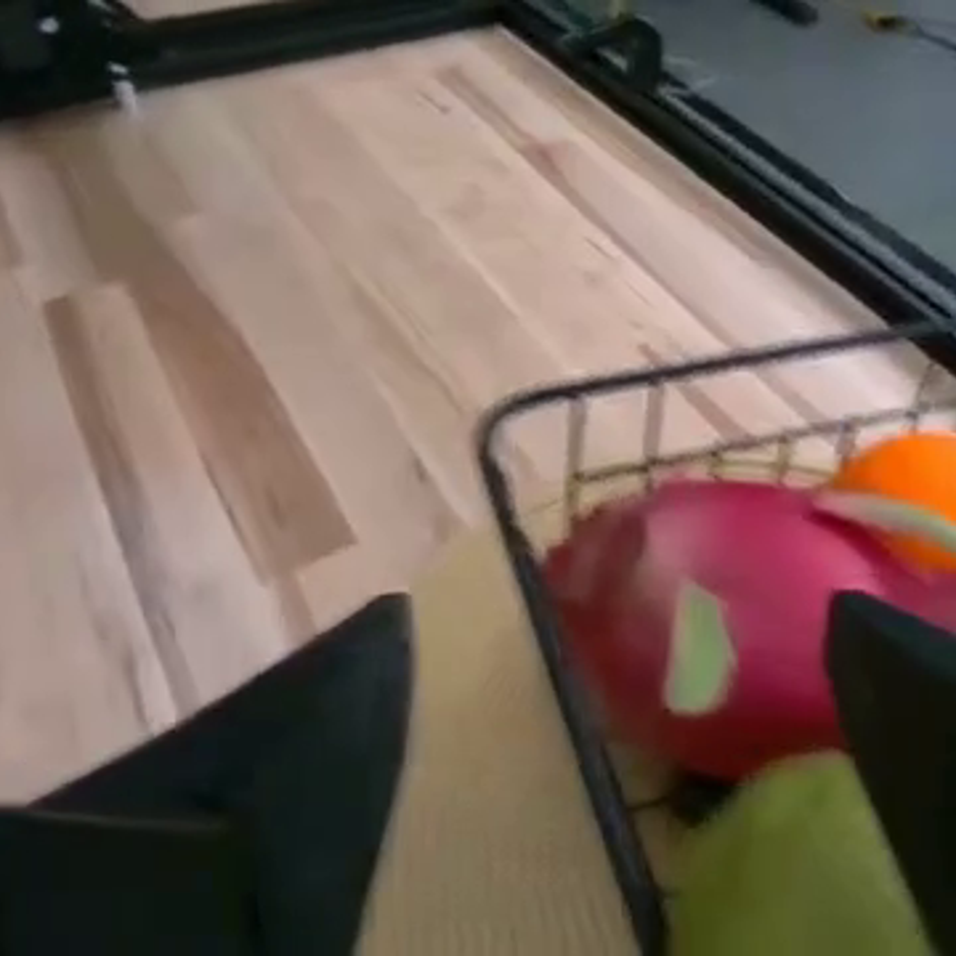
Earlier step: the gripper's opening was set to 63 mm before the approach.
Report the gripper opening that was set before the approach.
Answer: 63 mm
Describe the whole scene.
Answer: A black gripper is over a light wooden tabletop with a dark frame along its edges. At the right, a dark wire basket holds a pink dragon fruit, a round orange object and a green object. A grey surface is visible beyond the table.
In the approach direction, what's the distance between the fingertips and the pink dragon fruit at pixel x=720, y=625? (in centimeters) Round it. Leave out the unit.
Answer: 9
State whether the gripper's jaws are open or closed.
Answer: The gripper's jaws are open.
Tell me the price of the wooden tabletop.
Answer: Can't tell from the photo.
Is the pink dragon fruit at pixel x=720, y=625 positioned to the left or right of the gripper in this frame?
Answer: right
